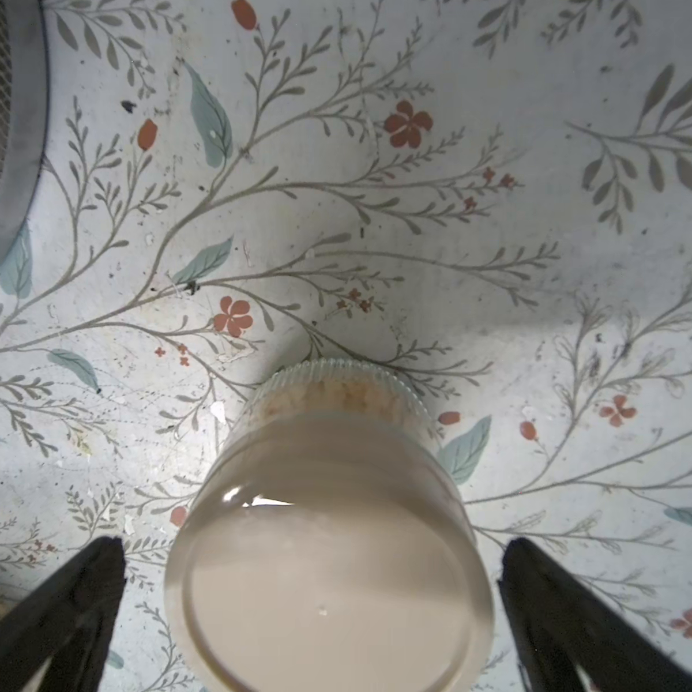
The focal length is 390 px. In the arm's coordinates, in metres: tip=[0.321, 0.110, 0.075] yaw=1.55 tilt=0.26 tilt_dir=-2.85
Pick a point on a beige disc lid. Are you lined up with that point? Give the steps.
Beige disc lid: pixel (330, 587)
Spot straight below the gripper: (318, 561)
Error right in the picture ≈ 0.003 m
Error up in the picture ≈ -0.001 m
Picture right, in the arm's axes = (cos(yaw), sin(yaw)) = (cos(1.55), sin(1.55)) = (0.021, 1.000)
Picture up, in the arm's axes = (-sin(yaw), cos(yaw)) = (-1.000, 0.021)
Move = error right × picture right + error up × picture up = 0.003 × (0.021, 1.000) + (-0.001) × (-1.000, 0.021) = (0.001, 0.003) m
Goal = tip + move = (0.321, 0.110) + (0.001, 0.003) = (0.322, 0.113) m
Length of the move = √(0.001² + 0.003²) = 0.003 m
Lined up (within 0.02 m)? 0.003 < 0.02, so yes
